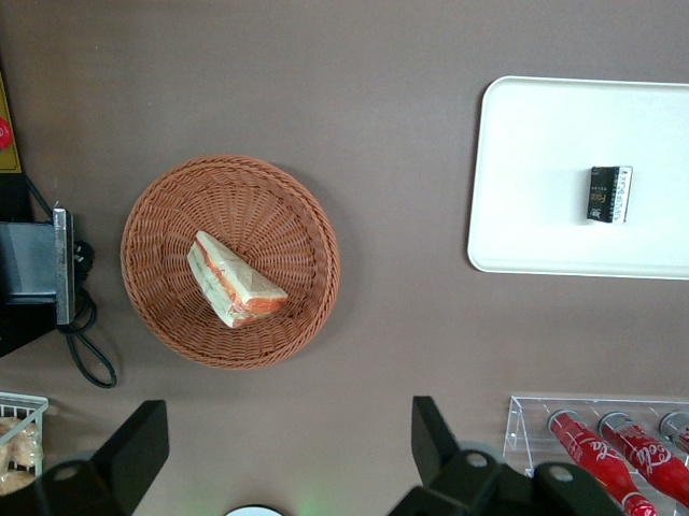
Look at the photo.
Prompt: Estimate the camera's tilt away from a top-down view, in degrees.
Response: ~12°

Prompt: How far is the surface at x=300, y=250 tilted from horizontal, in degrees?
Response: ~2°

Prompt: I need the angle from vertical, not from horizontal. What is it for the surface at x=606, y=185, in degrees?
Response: ~3°

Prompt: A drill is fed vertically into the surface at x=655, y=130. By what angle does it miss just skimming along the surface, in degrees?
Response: ~90°

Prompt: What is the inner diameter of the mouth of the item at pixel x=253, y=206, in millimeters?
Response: ~275 mm

